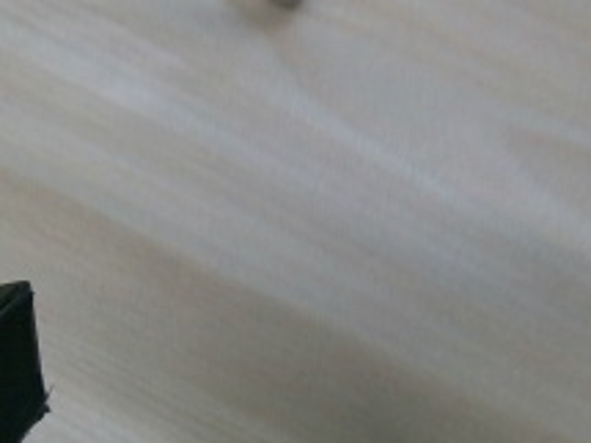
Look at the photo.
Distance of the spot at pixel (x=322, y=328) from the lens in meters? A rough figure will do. 0.14 metres.
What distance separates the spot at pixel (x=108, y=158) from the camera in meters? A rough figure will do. 0.15 metres.
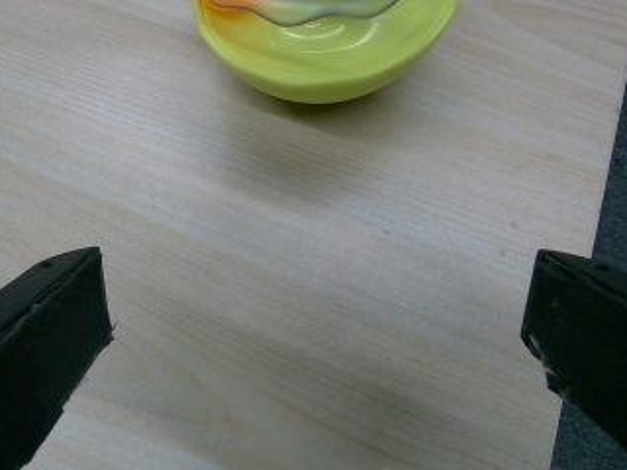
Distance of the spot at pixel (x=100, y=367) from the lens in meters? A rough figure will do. 0.13 metres.
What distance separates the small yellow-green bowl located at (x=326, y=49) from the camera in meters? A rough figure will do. 0.13 metres.
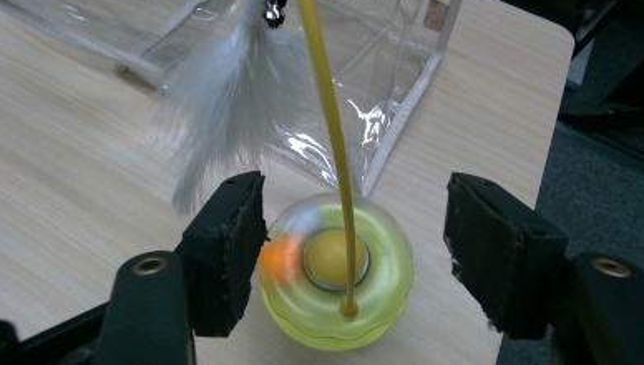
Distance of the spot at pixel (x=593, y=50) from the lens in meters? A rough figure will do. 1.38 metres.
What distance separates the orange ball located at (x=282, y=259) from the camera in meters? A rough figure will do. 0.19 metres.
